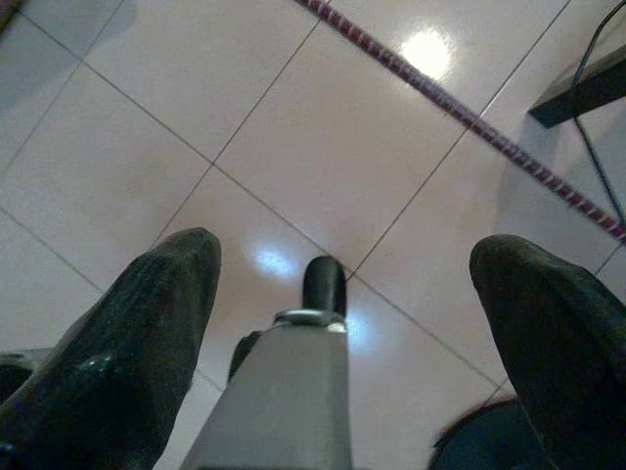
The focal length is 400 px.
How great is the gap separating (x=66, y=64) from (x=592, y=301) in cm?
81.1

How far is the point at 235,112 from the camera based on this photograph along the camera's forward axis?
64.0 cm

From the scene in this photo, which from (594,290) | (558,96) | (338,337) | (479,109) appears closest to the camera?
(594,290)

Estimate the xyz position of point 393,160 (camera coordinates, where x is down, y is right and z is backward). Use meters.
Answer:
(-0.113, 0.132, -0.625)

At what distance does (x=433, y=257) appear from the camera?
24.50 inches

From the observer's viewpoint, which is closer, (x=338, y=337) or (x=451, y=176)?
(x=338, y=337)

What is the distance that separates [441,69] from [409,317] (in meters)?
0.396

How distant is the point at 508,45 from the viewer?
609mm

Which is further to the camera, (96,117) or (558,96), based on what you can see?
(96,117)

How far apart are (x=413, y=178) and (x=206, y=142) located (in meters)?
0.340

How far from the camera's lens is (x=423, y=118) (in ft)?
2.014

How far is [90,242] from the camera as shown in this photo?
666 millimetres

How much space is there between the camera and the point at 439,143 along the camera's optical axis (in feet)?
2.017

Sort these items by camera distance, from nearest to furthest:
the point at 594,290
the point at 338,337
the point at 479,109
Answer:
the point at 594,290
the point at 338,337
the point at 479,109

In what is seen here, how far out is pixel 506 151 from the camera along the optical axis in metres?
0.605

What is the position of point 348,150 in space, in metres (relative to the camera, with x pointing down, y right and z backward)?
(-0.130, 0.061, -0.630)

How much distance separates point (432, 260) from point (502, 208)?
0.137 meters

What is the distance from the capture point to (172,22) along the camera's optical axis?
0.646 meters

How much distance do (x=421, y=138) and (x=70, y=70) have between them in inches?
23.49

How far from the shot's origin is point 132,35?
2.140 feet

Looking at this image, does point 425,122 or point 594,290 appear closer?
point 594,290

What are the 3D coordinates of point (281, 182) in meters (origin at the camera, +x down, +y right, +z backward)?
(-0.079, -0.049, -0.640)

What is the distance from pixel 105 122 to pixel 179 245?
68.0 centimetres
